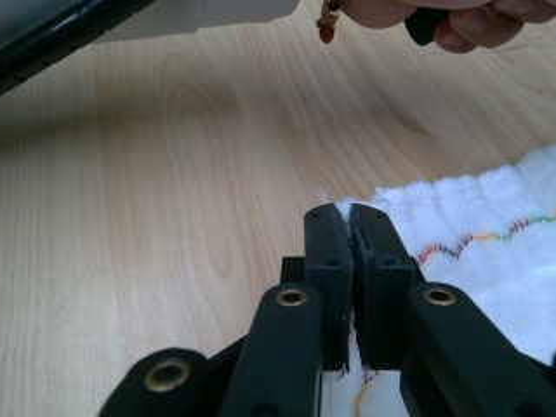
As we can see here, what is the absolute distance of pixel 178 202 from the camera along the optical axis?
0.18 m

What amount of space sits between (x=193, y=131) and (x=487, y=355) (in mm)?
184

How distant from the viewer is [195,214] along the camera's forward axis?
180mm

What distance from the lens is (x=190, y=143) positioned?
20.4 cm

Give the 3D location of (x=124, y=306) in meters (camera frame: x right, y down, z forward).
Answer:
(-0.061, 0.039, 0.156)

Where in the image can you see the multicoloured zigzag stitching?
(544, 216)

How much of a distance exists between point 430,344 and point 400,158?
157 millimetres

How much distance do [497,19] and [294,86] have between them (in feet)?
0.38

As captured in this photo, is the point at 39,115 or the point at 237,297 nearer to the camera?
the point at 237,297

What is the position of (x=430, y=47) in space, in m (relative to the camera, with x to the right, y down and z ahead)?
(0.108, -0.114, 0.257)

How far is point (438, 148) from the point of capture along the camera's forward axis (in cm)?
20.7

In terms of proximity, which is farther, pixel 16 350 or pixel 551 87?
pixel 551 87

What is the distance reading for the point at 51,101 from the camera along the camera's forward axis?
21.7 cm

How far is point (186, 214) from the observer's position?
0.18 m

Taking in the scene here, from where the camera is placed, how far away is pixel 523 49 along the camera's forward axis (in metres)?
0.26

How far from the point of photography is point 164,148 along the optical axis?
20.1cm

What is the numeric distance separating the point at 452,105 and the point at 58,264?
227 millimetres

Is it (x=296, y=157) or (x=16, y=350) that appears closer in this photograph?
(x=16, y=350)
